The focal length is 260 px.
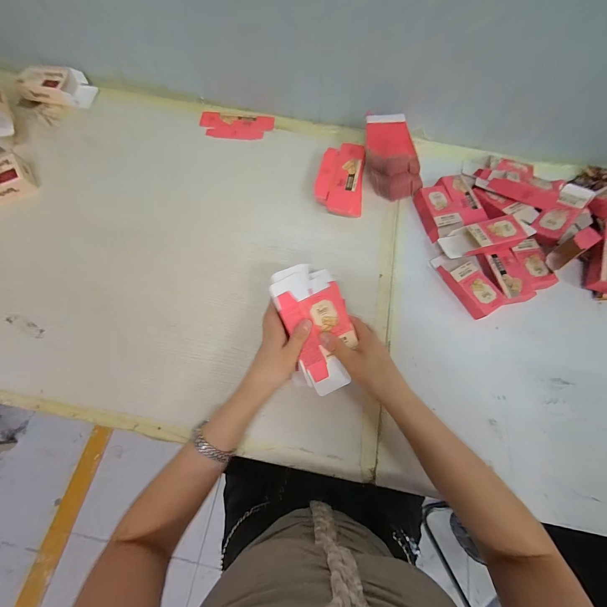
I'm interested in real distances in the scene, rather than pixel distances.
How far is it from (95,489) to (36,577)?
27.0 cm

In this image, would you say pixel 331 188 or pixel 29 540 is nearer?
pixel 331 188

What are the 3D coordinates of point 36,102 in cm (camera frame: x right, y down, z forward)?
(-60.4, -45.5, 60.0)

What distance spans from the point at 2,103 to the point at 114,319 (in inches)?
20.55

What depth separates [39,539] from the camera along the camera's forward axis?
3.133 feet

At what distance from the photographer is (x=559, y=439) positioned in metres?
0.400

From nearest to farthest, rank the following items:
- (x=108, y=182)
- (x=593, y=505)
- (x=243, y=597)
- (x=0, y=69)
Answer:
(x=243, y=597)
(x=593, y=505)
(x=108, y=182)
(x=0, y=69)

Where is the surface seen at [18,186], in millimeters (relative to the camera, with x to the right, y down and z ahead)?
(-542, -222, 504)

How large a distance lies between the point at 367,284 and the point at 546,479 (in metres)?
0.382

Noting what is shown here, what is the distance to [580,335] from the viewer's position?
1.507 ft

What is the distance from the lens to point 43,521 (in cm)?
96.2

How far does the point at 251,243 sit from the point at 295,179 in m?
0.178

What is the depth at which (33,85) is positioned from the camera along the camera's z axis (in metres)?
0.579

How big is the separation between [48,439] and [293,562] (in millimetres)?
1233

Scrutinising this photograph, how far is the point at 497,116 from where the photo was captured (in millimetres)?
566

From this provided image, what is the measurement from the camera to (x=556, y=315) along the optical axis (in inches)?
18.54

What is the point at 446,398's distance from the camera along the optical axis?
0.404 metres

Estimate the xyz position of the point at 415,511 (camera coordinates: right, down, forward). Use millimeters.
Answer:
(226, 420, 536)

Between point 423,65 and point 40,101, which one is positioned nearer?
point 423,65

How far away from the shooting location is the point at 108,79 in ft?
2.042

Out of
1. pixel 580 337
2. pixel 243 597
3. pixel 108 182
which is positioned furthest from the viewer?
pixel 108 182

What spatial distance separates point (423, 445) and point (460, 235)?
1.162ft
